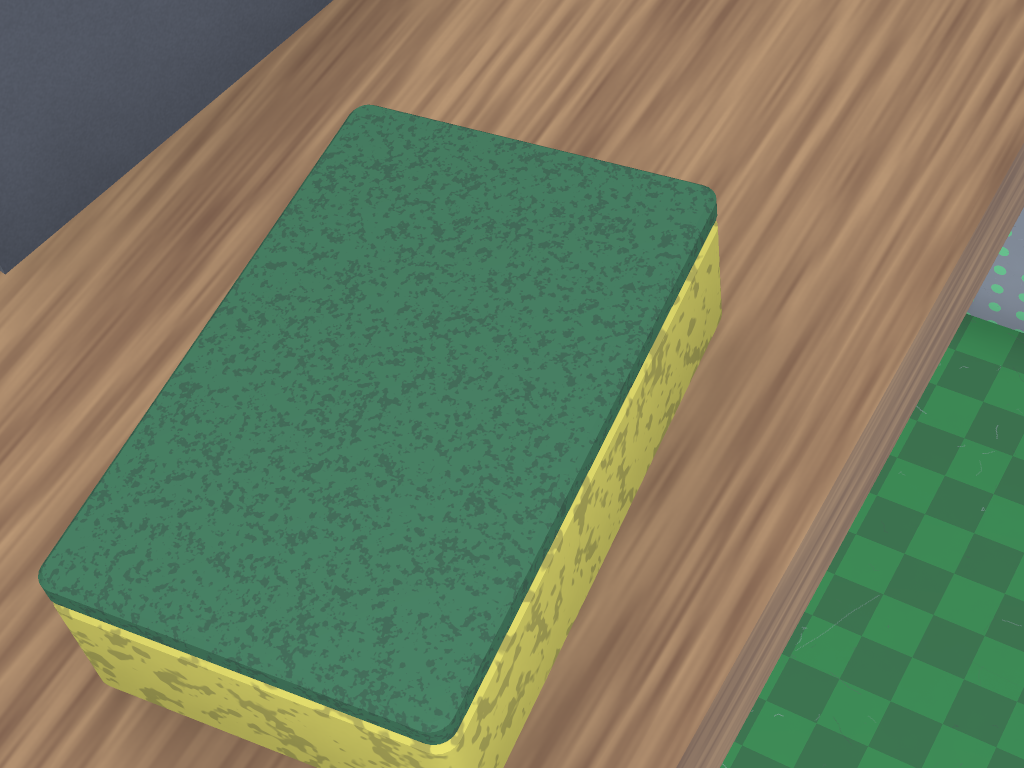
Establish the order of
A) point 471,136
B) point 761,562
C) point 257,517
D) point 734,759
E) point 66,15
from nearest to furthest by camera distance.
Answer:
point 257,517 < point 761,562 < point 471,136 < point 66,15 < point 734,759

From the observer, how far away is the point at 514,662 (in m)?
0.270

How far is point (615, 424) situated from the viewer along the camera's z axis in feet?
0.940

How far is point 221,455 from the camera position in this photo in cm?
28.3

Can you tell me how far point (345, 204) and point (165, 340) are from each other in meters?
0.054

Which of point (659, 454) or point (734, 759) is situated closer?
point (659, 454)

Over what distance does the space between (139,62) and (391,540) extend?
0.140m

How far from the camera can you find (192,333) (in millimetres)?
345

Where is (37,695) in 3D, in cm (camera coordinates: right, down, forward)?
(-8.0, 5.2, 30.0)

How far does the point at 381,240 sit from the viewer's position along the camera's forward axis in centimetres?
30.7

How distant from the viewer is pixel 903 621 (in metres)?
1.292

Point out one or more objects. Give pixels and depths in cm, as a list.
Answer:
- sponge [398, 448]: 28.0 cm

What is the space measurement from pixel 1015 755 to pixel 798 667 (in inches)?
6.27

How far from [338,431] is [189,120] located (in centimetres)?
12.4

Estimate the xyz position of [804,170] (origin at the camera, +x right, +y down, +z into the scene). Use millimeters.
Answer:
(57, -42, 351)

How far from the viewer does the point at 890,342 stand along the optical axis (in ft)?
1.059

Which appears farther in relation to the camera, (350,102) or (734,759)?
(734,759)

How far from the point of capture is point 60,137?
1.163ft
